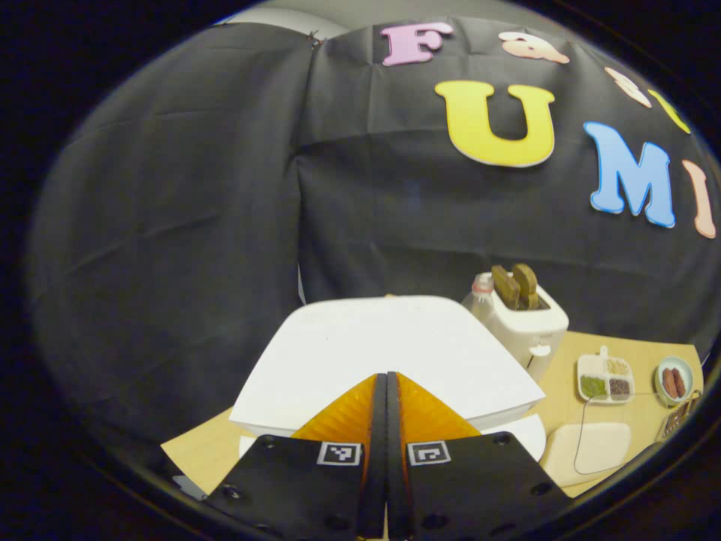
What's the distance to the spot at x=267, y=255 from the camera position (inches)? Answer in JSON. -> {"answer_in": 31.1}
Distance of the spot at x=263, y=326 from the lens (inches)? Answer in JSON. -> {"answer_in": 32.1}
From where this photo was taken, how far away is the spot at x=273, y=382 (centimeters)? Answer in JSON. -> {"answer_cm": 18.0}
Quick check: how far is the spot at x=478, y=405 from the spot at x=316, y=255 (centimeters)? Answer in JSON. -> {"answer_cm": 84.3}
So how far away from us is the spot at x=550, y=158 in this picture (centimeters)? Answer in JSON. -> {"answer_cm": 42.4}
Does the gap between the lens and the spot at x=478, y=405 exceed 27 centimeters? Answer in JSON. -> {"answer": false}
